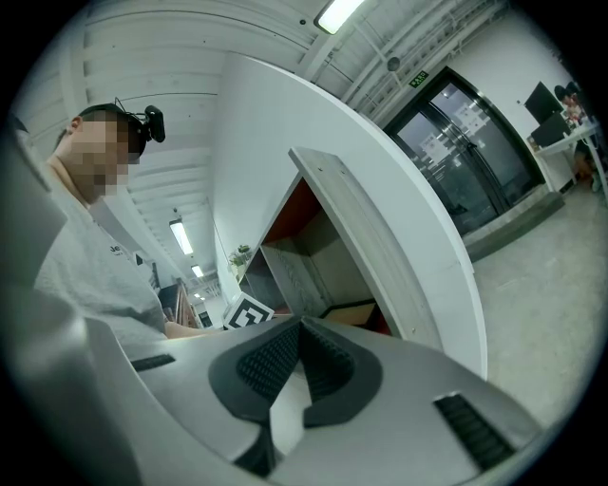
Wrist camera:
The range from the camera to pixel (343, 167) is 262 mm.
The range from the camera to pixel (373, 230) is 202 mm.
The range from the camera to pixel (278, 273) is 366 mm.
The range from the camera to pixel (240, 126) is 589 mm.
The range from the camera to pixel (196, 190) is 1685 mm.
The range from the camera to pixel (205, 296) is 4424 mm.
The straight-line distance between pixel (205, 296) and pixel (373, 230) is 6000 mm.
The picture puts pixel (302, 286) at a depth of 383 mm.
